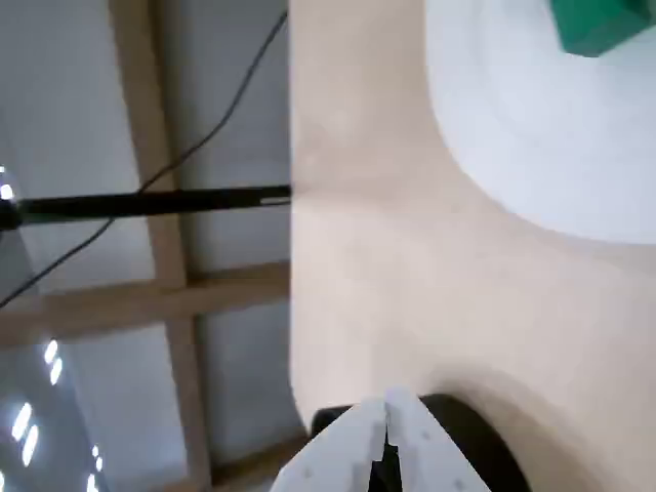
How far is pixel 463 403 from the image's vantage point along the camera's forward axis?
177mm
